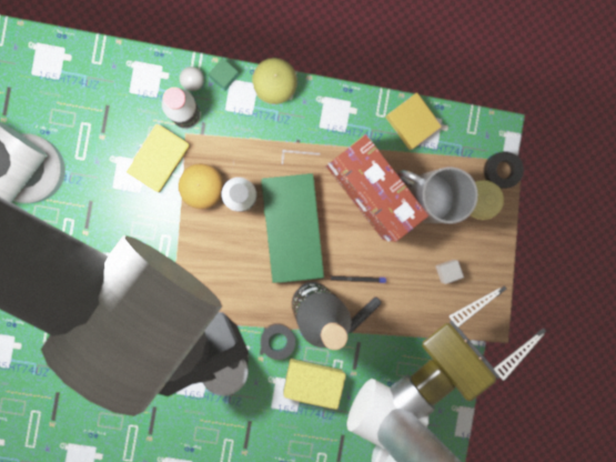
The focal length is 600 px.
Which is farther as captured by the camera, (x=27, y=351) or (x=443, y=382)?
(x=27, y=351)

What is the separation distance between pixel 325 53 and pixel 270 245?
3.679ft

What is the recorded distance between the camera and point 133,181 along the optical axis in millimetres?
1019

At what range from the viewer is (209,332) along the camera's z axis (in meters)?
0.54

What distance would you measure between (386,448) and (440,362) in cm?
15.5

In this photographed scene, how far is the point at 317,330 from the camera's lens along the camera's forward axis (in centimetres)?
80.0

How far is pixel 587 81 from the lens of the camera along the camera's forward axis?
2.02m

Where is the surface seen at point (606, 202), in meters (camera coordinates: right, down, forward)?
(1.002, -0.095, 2.031)

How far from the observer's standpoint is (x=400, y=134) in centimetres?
104.7

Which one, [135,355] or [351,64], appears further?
[351,64]

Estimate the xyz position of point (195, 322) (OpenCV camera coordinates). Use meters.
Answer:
(-0.076, 0.062, 0.407)

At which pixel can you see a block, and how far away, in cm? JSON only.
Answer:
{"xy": [448, 271], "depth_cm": 104.0}

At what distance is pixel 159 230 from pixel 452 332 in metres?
0.51

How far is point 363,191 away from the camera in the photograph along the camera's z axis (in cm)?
94.6

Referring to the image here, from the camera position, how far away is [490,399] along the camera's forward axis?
2010 millimetres

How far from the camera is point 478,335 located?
3.515 ft

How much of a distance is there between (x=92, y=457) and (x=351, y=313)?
1.655ft

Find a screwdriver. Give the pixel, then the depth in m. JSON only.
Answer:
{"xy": [364, 313], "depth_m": 1.036}

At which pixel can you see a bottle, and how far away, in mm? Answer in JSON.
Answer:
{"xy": [239, 194], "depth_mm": 907}
